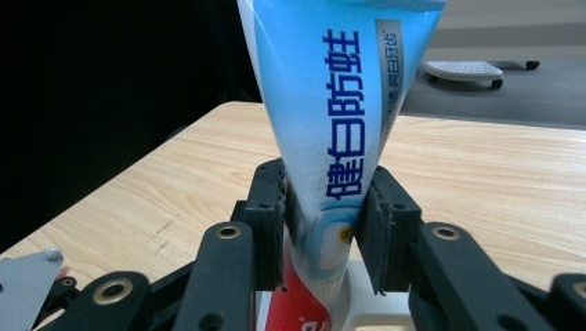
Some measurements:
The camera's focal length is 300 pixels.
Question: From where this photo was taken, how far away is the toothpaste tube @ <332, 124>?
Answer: approx. 7.4 centimeters

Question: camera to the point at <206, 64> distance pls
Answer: approx. 163.8 centimeters

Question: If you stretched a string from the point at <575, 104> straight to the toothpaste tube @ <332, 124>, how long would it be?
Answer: approx. 191.7 centimeters

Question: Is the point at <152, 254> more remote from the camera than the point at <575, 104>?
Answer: nope

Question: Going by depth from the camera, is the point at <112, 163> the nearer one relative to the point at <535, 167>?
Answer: nope

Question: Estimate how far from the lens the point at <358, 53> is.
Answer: approx. 7.1 centimeters

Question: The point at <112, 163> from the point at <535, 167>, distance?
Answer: approx. 150.5 centimeters

